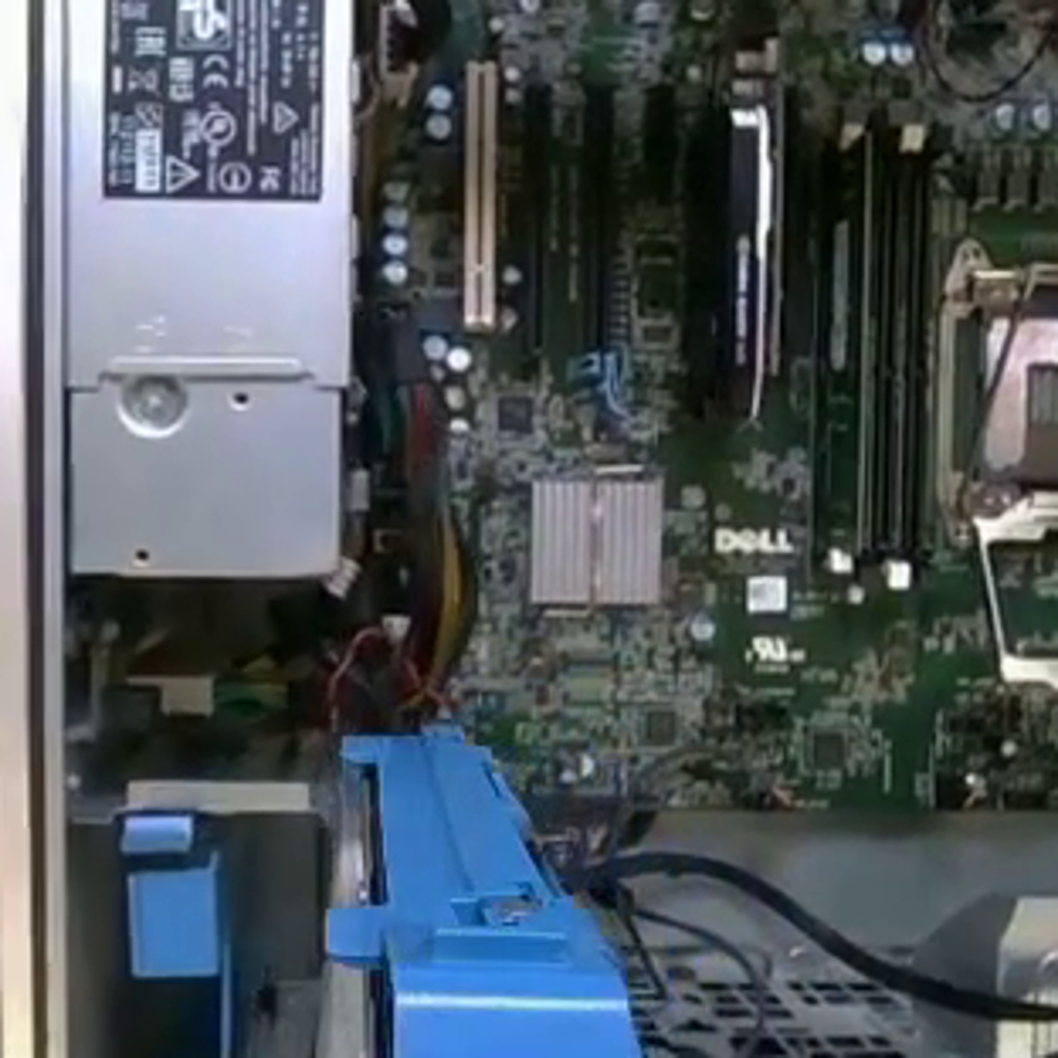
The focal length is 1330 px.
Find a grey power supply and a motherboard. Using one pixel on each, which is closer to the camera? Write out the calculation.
Grey power supply: pixel (208, 208), depth ≈ 30.5 cm
Motherboard: pixel (842, 412), depth ≈ 44.9 cm
Comparison: 30.5 < 44.9
Closer to the camera: grey power supply
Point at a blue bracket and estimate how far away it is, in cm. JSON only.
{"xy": [496, 1056], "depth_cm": 9.2}
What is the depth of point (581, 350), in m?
0.451
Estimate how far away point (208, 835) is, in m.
0.331
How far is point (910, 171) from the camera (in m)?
0.444
